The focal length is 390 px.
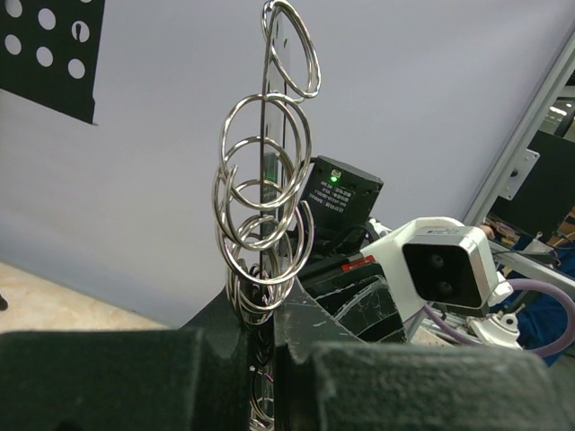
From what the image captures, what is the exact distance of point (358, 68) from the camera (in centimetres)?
73.3

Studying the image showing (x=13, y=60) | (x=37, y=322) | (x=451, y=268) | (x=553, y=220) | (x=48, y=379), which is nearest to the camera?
(x=48, y=379)

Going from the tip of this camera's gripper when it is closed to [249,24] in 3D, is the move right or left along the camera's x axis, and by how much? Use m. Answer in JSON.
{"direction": "left", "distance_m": 0.063}

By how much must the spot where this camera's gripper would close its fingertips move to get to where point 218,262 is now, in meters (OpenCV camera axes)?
(-0.147, 0.087, 0.717)

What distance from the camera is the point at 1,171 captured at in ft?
2.707

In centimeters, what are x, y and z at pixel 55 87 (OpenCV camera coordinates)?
(-29.0, -16.0, 46.5)

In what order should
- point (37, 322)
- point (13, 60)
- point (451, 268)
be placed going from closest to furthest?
point (451, 268) < point (13, 60) < point (37, 322)

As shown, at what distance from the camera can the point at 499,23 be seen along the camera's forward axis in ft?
2.305

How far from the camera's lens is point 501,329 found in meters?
1.332

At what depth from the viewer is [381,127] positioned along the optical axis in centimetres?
76.4

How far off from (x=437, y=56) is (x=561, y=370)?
3664mm

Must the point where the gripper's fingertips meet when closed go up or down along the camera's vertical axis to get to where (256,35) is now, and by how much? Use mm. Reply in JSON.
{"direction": "up", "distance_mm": 356}

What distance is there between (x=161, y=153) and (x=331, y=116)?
1.174 ft

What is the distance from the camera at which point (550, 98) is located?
719 mm

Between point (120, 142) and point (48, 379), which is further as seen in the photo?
point (120, 142)

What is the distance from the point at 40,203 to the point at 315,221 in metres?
0.800

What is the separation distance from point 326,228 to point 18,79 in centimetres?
45.0

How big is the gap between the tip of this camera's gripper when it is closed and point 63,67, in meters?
0.449

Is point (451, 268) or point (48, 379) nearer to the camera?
point (48, 379)

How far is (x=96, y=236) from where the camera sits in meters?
0.863

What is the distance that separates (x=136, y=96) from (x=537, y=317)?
1.427 meters

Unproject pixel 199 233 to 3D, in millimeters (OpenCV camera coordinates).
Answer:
(-195, 41, 848)

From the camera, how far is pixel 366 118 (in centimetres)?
76.0

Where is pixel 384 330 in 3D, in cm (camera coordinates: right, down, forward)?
(5.5, 6.6, 22.5)

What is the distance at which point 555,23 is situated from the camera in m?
0.701

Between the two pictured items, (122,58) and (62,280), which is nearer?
(122,58)

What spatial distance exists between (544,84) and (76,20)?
0.761 meters
